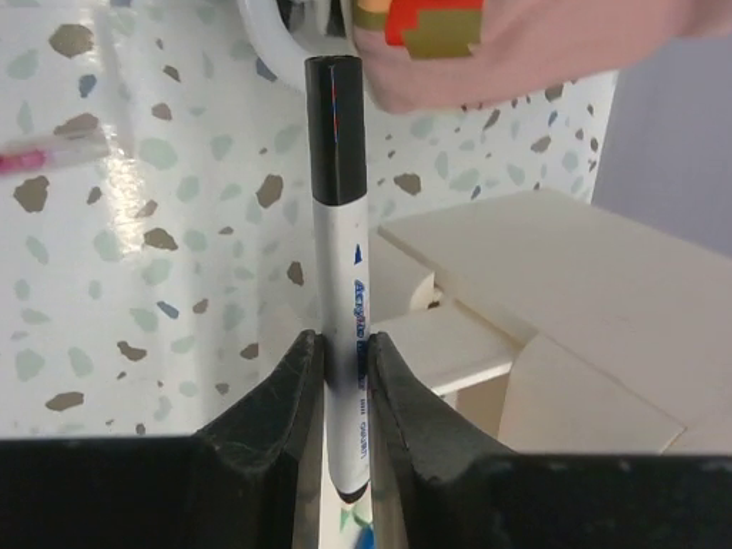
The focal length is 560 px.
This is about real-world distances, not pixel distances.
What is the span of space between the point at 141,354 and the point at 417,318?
169 millimetres

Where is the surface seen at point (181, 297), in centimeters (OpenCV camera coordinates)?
(-11.2, 1.4, 33.8)

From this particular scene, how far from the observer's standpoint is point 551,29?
22.3cm

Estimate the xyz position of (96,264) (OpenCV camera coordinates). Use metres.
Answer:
(-0.148, -0.006, 0.303)

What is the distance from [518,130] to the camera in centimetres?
42.0

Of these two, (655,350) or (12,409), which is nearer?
(655,350)

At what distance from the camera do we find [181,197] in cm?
31.2

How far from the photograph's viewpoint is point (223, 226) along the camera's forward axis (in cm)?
33.2

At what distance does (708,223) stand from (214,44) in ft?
1.257

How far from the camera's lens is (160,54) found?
0.277 metres

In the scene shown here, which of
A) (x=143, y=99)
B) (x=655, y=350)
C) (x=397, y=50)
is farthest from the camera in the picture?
(x=143, y=99)

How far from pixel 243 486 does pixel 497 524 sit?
2.1 centimetres

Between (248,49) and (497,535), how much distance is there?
0.306 meters

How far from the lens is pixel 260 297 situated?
0.366m

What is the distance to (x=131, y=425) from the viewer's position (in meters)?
0.356

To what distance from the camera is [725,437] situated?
0.695 ft

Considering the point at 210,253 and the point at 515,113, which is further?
the point at 515,113

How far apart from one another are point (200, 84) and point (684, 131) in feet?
1.201

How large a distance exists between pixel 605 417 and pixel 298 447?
19.9 cm

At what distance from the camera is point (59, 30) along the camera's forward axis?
0.251 m

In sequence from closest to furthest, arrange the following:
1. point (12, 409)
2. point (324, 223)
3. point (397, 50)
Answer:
1. point (324, 223)
2. point (397, 50)
3. point (12, 409)

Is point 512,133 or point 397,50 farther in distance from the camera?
point 512,133

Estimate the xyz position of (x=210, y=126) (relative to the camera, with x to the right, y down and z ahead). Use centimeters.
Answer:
(-8.5, -8.1, 30.4)
